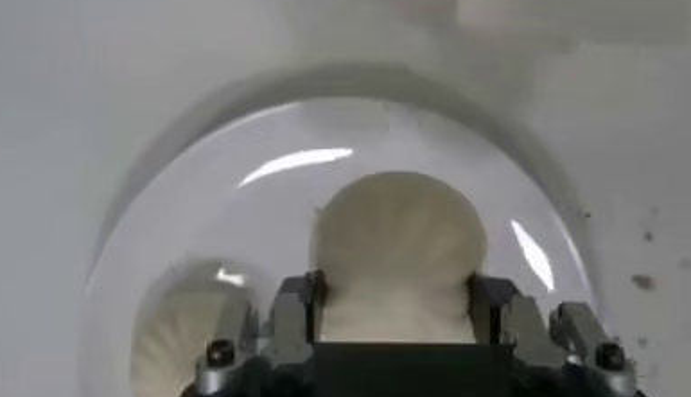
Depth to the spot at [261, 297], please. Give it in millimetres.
373 millimetres.
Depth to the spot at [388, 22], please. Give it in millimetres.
364 millimetres.
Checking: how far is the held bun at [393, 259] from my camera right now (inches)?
9.1 inches.
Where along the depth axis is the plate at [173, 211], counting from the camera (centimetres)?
35.4 centimetres.
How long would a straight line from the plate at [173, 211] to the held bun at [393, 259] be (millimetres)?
172 millimetres.
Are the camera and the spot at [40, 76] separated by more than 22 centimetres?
Yes.
